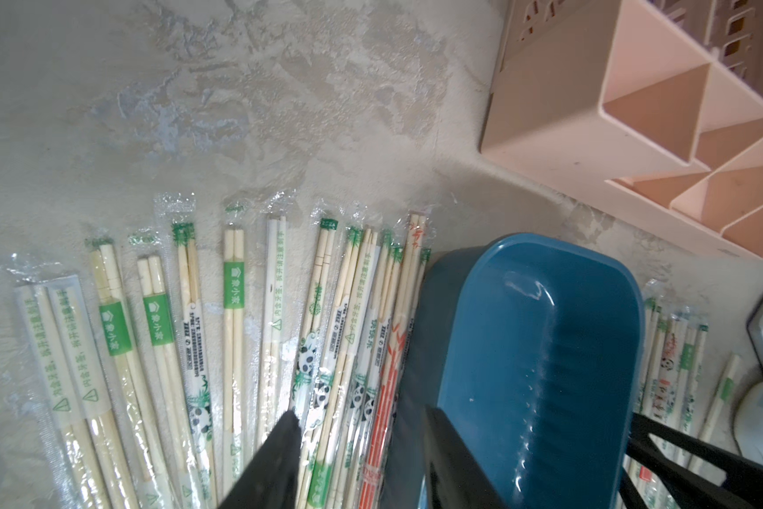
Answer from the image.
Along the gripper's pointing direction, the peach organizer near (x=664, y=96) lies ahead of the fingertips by 6.0 in.
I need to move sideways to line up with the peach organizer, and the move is 7.7 in right.
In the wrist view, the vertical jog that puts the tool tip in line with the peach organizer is 3.5 in up.
